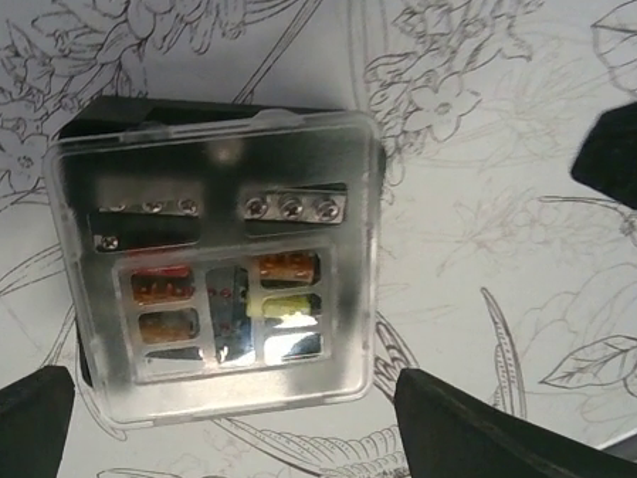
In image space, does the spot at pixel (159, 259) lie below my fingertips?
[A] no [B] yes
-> A
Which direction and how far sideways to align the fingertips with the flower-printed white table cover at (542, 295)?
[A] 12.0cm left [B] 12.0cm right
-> B
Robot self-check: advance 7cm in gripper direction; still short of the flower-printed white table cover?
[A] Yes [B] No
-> B
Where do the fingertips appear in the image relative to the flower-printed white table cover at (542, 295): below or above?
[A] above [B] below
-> B
